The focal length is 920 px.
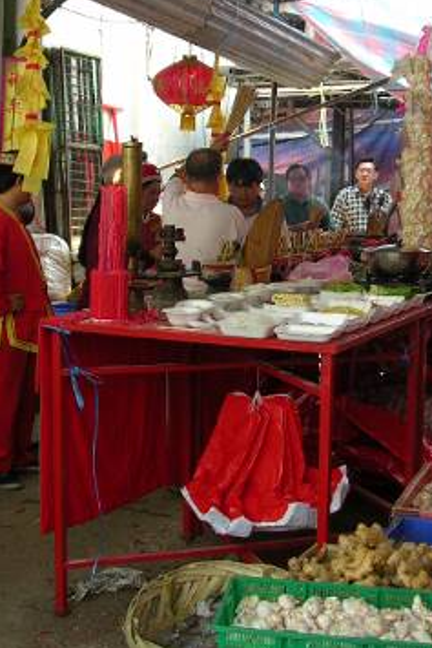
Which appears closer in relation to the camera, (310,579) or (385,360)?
(310,579)

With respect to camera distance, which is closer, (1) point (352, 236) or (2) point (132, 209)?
(2) point (132, 209)

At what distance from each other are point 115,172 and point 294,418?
285 cm

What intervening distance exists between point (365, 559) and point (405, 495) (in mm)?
983

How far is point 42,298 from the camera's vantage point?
17.2 ft

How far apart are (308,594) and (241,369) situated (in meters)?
2.30

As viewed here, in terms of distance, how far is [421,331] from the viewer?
4202 millimetres

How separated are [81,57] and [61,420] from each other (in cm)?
690

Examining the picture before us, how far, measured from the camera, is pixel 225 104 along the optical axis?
1462cm

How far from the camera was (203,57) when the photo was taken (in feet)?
42.7

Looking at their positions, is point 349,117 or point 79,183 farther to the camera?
point 349,117

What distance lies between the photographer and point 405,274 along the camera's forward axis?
14.9 ft

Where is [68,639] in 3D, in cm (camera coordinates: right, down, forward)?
(-53, 114, 341)

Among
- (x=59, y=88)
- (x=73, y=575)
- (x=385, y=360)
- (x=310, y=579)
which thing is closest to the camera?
(x=310, y=579)

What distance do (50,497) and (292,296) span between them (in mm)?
1221

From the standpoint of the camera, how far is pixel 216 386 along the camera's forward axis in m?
4.45

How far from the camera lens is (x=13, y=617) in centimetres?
359

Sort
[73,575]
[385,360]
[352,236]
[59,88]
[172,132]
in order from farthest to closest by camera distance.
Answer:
[172,132] > [59,88] > [352,236] > [385,360] > [73,575]

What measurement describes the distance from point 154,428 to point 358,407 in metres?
1.15

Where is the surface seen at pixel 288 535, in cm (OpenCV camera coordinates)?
(33, 95, 422)

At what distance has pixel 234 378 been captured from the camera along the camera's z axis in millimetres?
4565

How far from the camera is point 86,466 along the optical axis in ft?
12.2

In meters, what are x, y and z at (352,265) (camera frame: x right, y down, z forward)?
(0.72, -0.31, 4.82)
